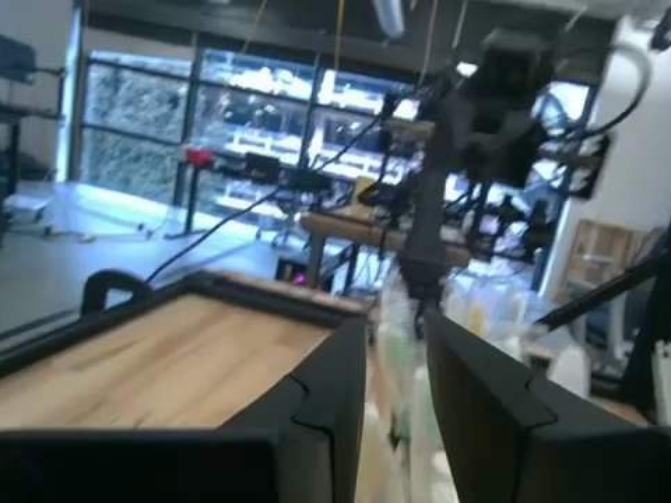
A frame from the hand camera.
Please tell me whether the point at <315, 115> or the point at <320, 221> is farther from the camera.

the point at <315, 115>

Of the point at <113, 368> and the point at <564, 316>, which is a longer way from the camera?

the point at <564, 316>

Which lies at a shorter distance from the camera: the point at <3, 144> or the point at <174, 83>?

the point at <3, 144>

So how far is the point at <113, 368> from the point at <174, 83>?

16.4 ft

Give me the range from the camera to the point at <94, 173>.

17.0 ft

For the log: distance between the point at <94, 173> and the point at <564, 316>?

18.1 ft

